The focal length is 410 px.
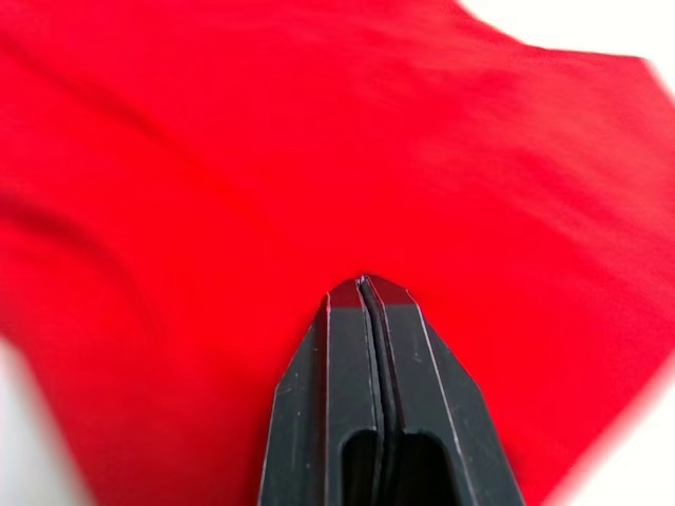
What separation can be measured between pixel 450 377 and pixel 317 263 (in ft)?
0.154

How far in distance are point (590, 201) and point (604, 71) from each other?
0.247 ft

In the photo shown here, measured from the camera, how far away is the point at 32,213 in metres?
0.099

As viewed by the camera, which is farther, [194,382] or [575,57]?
[575,57]

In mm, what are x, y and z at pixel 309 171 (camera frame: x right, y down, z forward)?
(-8, -22, 114)

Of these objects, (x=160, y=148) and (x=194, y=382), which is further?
(x=160, y=148)

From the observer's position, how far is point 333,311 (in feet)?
0.244

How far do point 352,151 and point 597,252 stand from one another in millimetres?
71

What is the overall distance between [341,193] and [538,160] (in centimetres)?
6.3

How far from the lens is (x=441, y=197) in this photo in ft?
0.373

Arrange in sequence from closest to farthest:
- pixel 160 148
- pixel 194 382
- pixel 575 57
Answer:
pixel 194 382
pixel 160 148
pixel 575 57

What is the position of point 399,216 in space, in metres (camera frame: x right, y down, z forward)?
(0.016, -0.009, 0.109)

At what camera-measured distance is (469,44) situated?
0.169m

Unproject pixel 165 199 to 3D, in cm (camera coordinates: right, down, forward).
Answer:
(-4.5, -1.3, 10.7)

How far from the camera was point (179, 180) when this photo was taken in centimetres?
11.0

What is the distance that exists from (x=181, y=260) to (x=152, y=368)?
0.026 metres

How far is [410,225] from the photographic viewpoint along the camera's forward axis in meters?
0.108

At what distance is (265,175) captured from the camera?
0.111m

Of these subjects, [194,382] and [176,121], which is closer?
[194,382]

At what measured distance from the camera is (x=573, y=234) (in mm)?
111

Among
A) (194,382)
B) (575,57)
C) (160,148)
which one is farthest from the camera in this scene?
(575,57)

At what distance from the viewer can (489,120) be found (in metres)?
0.133

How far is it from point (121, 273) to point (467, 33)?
0.167 metres
